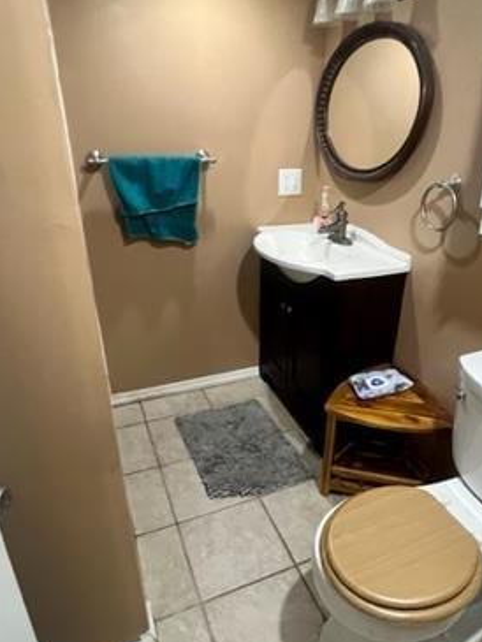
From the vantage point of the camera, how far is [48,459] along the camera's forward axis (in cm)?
96

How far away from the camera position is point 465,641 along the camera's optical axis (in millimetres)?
1266

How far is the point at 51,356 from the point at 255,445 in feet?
4.67

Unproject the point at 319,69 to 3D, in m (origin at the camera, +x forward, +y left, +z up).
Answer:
(2.18, -0.38, 1.19)

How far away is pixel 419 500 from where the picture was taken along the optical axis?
4.07 feet

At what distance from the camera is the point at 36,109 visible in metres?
0.74

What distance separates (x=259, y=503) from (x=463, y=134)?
60.9 inches

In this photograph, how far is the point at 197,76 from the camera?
206 centimetres

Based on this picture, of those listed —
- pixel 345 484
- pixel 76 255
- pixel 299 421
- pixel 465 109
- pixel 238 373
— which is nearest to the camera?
pixel 76 255

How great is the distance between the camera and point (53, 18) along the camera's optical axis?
183cm

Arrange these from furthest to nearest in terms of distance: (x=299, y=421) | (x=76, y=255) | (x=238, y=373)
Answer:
(x=238, y=373), (x=299, y=421), (x=76, y=255)

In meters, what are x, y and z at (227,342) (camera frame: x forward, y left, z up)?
(2.58, 0.06, -0.12)

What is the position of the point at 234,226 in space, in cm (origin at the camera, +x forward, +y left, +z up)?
(235, 2, 48)

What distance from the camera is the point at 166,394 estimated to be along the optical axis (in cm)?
255

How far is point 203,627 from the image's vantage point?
139 centimetres

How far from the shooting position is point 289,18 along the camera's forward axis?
2074mm

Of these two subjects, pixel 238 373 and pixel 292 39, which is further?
pixel 238 373

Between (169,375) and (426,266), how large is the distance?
1464mm

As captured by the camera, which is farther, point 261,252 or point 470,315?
point 261,252

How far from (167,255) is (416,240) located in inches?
46.4

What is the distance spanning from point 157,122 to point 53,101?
1415 millimetres

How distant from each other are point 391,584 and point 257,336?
5.59ft
